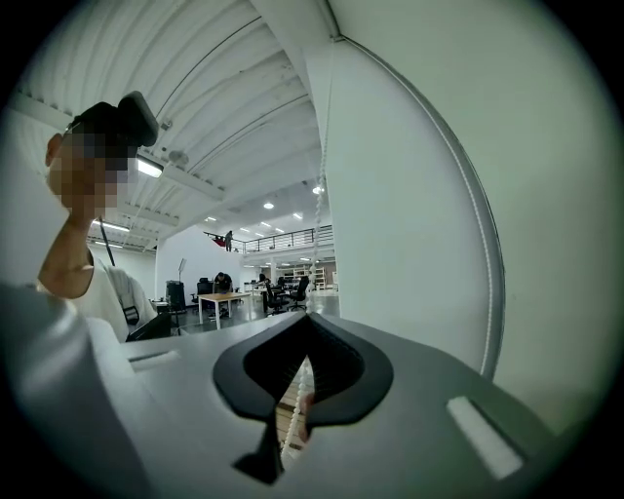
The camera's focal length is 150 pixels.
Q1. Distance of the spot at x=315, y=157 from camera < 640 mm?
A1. No.

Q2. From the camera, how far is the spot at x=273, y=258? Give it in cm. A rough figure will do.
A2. 479 cm.

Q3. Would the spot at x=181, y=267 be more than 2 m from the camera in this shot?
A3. Yes.

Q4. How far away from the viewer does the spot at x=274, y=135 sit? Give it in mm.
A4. 1221 mm.

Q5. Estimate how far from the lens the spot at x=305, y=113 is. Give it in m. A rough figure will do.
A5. 1.01 m.

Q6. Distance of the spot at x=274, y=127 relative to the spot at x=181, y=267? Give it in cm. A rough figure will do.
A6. 417 cm.

